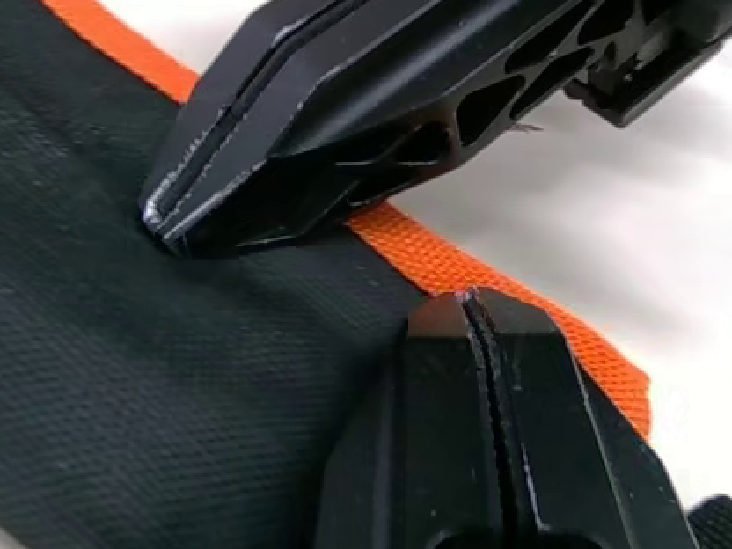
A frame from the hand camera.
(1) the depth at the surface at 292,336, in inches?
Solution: 3.6 inches
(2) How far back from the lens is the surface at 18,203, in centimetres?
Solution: 9.2 centimetres
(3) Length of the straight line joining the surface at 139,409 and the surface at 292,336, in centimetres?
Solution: 2.1 centimetres
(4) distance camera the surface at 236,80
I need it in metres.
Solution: 0.089 metres
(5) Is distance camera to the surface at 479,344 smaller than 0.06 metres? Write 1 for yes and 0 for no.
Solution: 0
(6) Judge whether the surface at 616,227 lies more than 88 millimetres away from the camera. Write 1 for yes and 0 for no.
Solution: 1
